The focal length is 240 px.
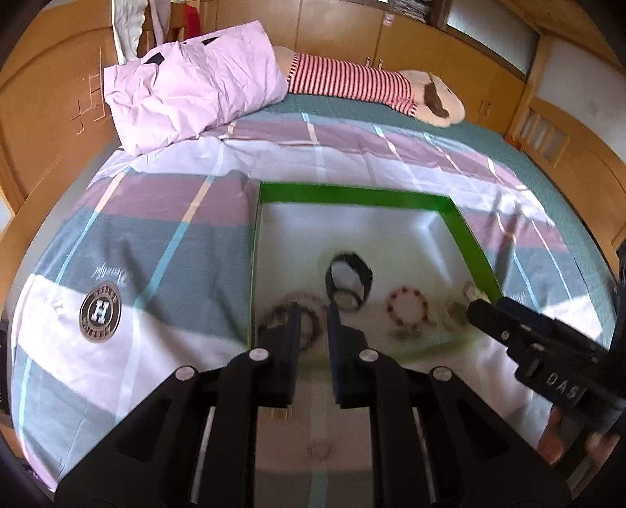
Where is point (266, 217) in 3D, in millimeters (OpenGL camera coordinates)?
(-62, 43, -320)

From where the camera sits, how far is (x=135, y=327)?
0.672 feet

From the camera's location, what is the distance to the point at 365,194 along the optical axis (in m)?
0.31

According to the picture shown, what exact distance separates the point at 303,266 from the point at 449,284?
0.21m

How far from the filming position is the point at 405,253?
33.1 centimetres

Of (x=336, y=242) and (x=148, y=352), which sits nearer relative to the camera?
(x=148, y=352)

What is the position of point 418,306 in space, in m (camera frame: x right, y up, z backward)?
(0.133, -0.073, -0.277)

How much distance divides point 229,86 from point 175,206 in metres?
0.38

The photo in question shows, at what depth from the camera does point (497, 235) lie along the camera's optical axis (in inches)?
15.48

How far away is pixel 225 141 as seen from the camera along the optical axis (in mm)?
477

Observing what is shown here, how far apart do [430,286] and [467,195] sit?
32.4cm

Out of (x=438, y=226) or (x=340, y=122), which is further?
(x=340, y=122)

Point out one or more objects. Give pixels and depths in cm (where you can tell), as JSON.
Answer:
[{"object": "red bead bracelet", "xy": [407, 308]}, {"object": "small ring-like trinket", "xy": [348, 300]}, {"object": "pink pillow", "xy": [187, 86], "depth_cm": 41.6}, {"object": "green box", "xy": [352, 195], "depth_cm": 30.6}, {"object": "striped plush toy", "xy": [372, 82], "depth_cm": 78.2}, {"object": "small earring", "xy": [277, 412], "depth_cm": 18.6}]

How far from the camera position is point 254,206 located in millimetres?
349

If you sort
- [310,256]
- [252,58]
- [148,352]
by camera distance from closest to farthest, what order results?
[148,352] < [310,256] < [252,58]

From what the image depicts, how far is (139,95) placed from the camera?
37.8cm

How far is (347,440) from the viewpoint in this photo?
0.568ft

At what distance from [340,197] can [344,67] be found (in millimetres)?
813
